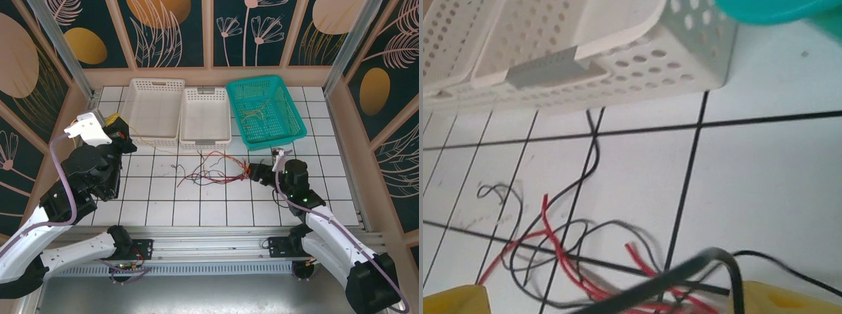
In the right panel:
Operator: Range to the tiles at pixel (769, 180)?
Robot: 22.6cm
Operator: The tiles at pixel (769, 180), relative to the gripper: left side or right side?
Robot: right
